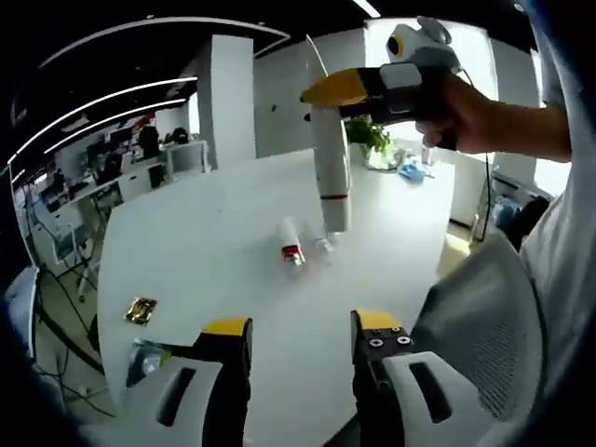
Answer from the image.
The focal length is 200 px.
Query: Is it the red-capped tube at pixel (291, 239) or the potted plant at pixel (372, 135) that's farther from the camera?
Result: The potted plant.
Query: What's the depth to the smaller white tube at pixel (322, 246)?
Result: 0.379 m.
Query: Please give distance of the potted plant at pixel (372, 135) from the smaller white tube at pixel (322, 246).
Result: 0.931 m.
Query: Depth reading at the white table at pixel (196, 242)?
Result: 0.432 m.
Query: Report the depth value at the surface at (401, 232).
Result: 0.462 m.
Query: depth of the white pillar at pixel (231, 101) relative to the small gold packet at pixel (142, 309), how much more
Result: 2.144 m.
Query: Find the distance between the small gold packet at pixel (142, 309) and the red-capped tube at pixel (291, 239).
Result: 0.324 m.
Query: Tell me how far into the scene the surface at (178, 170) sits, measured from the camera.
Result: 1.700 m.
